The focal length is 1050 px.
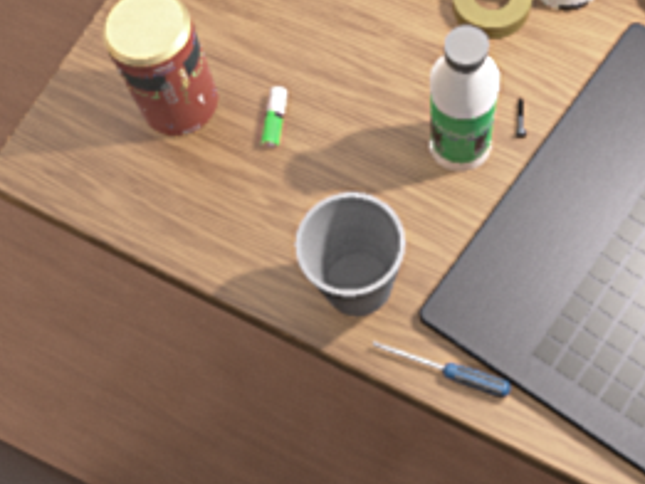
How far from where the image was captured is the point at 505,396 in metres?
0.761

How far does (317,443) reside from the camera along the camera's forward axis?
141.1 cm

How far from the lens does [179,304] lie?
4.920 ft

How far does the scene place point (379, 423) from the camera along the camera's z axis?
1413 mm

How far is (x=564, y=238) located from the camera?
796mm

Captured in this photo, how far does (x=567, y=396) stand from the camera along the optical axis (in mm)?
753

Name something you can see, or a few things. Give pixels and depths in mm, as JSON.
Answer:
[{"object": "screwdriver", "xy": [463, 374], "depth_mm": 765}]

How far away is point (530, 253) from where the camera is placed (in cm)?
79.4

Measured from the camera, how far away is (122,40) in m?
0.766
